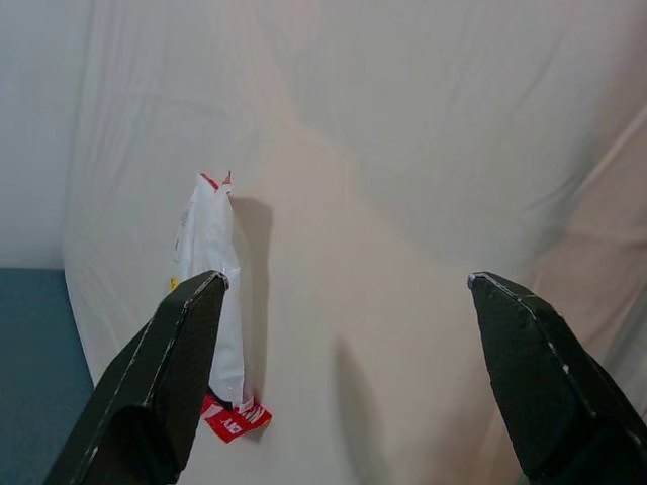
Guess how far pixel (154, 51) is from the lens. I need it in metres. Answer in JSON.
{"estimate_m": 0.433}
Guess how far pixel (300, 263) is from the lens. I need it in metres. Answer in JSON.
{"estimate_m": 0.198}
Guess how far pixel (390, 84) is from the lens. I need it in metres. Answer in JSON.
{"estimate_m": 0.160}
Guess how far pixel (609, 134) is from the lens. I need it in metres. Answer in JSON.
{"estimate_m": 0.112}
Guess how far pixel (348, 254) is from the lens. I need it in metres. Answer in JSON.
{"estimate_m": 0.174}
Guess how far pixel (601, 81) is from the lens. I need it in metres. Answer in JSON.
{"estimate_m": 0.111}
